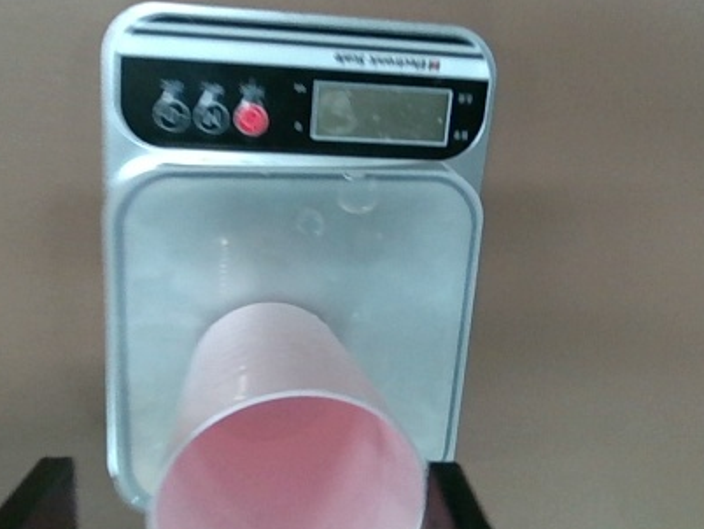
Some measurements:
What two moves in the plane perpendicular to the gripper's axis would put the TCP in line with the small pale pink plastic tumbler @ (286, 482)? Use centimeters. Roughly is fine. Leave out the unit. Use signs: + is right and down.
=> 1, 4
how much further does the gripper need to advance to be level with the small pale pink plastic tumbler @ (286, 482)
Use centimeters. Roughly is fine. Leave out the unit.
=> 7
